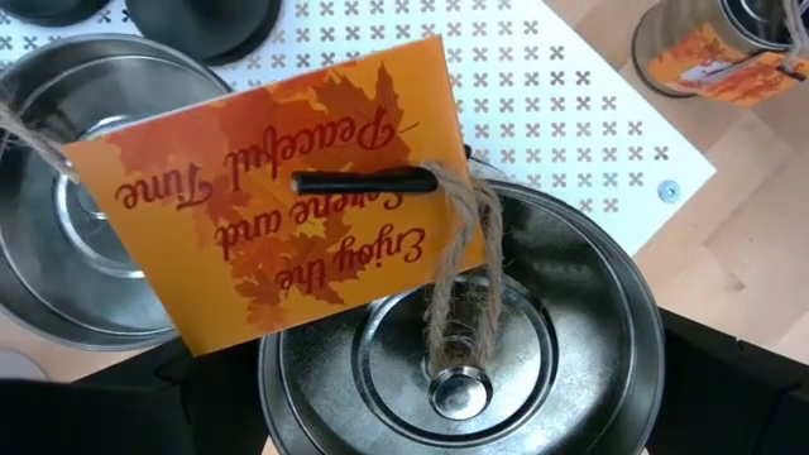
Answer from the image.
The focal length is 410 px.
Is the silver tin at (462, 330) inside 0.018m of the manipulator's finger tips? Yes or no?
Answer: no
